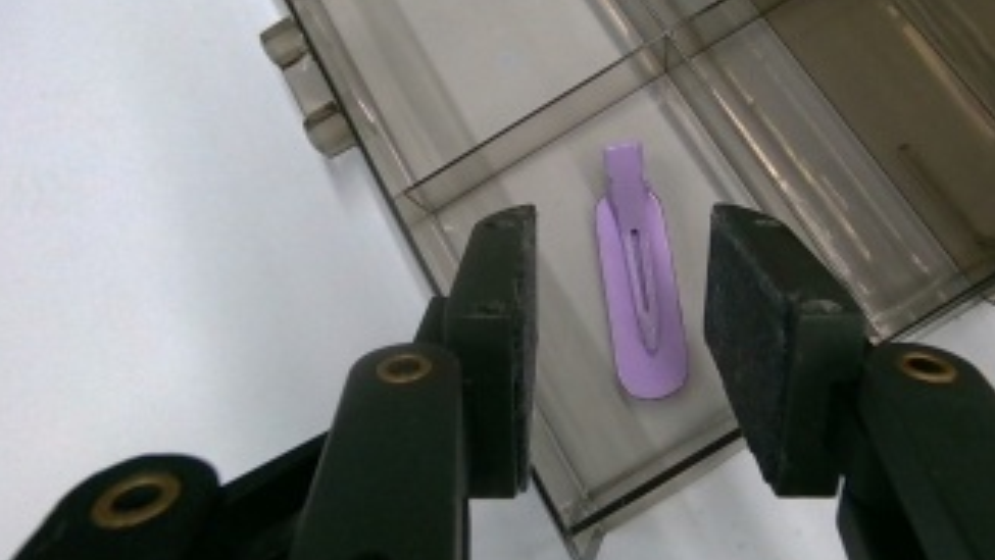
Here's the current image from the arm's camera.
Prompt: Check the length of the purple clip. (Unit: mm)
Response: 54 millimetres

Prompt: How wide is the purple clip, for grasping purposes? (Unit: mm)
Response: 14 millimetres

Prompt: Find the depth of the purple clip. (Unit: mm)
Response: 141 millimetres

